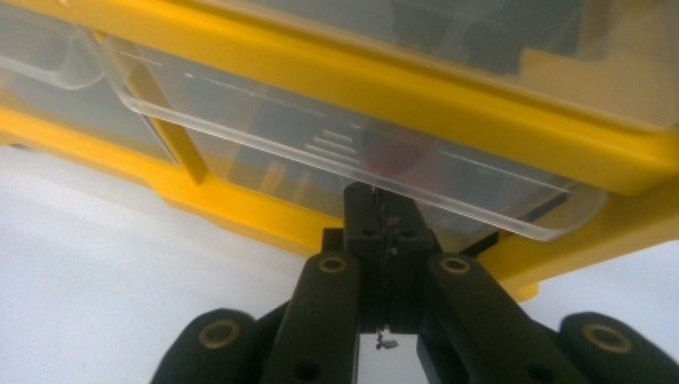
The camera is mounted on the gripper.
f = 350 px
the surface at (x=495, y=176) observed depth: 3.1 inches
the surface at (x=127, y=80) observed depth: 3.4 inches
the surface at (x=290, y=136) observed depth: 3.3 inches
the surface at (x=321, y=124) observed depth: 3.1 inches
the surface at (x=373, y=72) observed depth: 2.5 inches
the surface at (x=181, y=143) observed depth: 5.0 inches
